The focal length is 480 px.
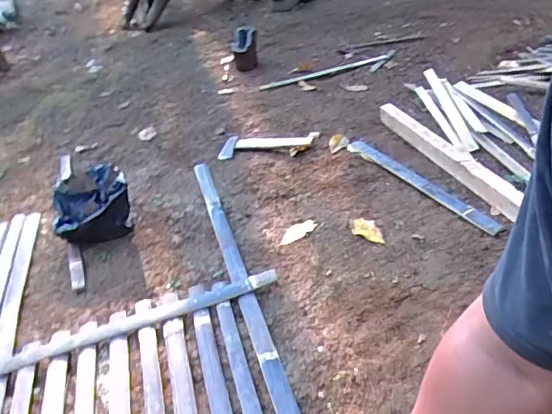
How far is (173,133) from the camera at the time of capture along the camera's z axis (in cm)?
153.5

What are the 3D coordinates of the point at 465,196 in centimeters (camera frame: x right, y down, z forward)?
(40.2, -2.2, 99.2)

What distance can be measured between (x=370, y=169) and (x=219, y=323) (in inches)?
20.62

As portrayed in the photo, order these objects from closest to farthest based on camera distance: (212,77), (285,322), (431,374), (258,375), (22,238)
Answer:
(431,374) < (258,375) < (285,322) < (22,238) < (212,77)

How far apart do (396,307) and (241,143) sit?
2.396 feet

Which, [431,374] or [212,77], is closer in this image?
[431,374]

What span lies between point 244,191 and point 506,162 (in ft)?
2.007

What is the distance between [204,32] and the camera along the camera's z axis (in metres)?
2.382

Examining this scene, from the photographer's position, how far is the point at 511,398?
34.1cm

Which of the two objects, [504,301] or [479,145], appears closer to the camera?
[504,301]

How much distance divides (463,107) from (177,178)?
78.7 cm

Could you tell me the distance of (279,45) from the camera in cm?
204.7

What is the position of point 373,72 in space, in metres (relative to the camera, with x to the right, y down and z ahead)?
(0.330, -0.457, 1.613)

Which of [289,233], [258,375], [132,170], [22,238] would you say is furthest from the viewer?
[132,170]

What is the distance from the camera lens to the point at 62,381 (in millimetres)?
800

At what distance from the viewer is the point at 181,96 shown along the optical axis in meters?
1.828

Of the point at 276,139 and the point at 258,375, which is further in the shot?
the point at 276,139

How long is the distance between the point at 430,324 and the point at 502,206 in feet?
1.043

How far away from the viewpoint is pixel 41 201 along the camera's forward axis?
1326mm

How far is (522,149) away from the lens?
1058 mm

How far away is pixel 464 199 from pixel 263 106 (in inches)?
31.26

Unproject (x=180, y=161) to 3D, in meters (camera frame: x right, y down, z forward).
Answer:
(-0.270, -0.130, 1.390)

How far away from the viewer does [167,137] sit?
1516mm
